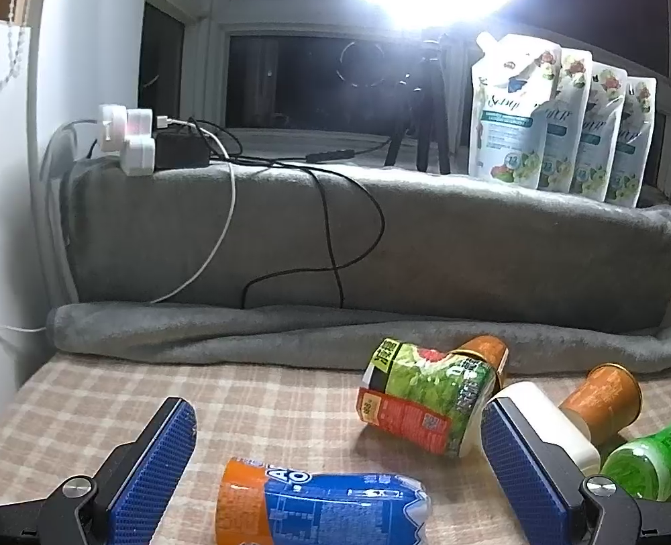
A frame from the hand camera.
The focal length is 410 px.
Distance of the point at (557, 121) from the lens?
about 19.4 in
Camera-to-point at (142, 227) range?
about 16.4 in
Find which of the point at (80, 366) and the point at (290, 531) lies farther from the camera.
the point at (80, 366)
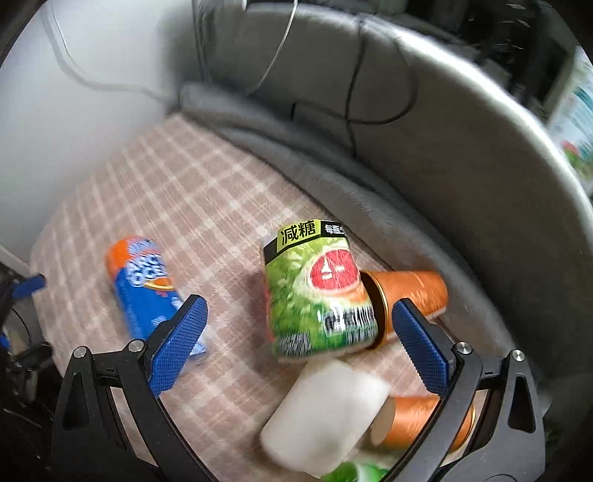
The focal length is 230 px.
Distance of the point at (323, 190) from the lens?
about 9.4 in
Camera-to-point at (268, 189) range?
about 10.4 in
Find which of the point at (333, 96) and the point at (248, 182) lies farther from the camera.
the point at (248, 182)
